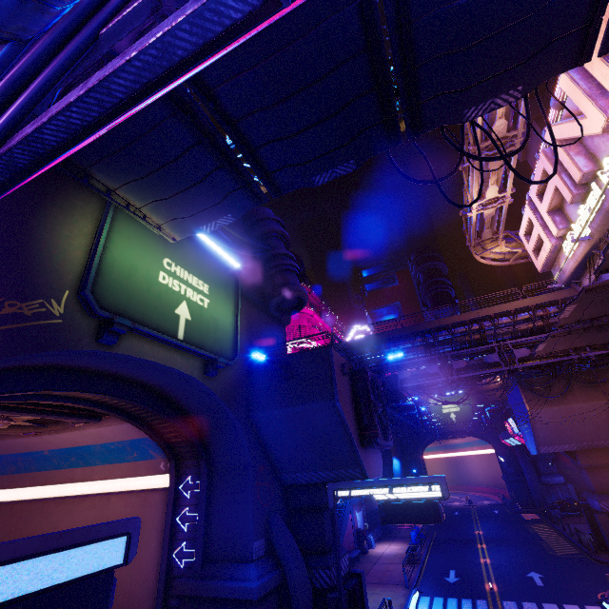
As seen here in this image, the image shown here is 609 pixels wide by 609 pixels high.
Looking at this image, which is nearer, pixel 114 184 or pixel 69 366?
pixel 114 184

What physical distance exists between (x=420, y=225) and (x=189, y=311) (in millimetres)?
74845

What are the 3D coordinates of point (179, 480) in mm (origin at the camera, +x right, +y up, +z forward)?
(-6813, -9558, 16578)

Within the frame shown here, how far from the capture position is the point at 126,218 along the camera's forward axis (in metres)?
11.3

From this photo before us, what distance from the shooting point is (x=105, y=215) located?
34.9 ft

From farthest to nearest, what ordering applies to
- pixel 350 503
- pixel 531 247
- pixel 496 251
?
pixel 350 503, pixel 496 251, pixel 531 247

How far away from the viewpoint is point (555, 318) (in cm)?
2627

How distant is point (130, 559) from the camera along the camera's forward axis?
275 inches

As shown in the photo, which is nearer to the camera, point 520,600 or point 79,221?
point 79,221

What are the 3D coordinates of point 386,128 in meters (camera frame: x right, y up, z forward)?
(2.17, 4.63, 8.03)

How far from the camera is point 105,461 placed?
18.5 metres

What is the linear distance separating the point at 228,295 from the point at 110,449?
12.0m

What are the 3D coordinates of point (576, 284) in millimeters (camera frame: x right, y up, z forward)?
(16742, 1261, 18766)

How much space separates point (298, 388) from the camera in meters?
15.5

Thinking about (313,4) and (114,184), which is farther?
(114,184)

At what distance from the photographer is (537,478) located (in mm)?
46688

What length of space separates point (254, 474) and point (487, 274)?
8288 cm

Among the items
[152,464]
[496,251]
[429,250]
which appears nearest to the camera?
[152,464]

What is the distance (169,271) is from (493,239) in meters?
25.6

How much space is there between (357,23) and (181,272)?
10.6 m

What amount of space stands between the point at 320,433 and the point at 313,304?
43.4 meters

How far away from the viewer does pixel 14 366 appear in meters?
9.47

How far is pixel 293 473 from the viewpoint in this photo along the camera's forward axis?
54.9ft
